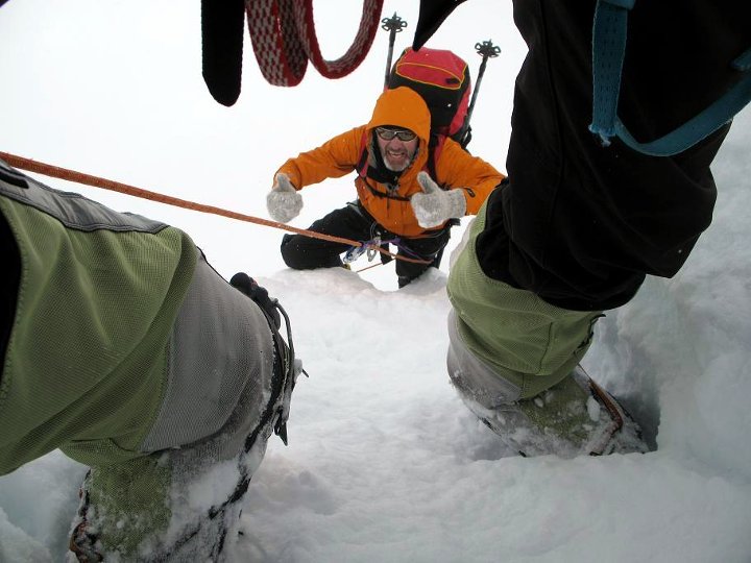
Q: Which of the black pants near column 360, row 233 and the orange hooded jacket near column 407, row 187 is at the greater distance from the camera?
A: the black pants
Q: In this picture, how far from the camera is the climber in orange jacket near column 386, row 189?
A: 2.074 m
Q: Along the viewing direction, how far away is the surface at column 746, row 293?
A: 0.952 m
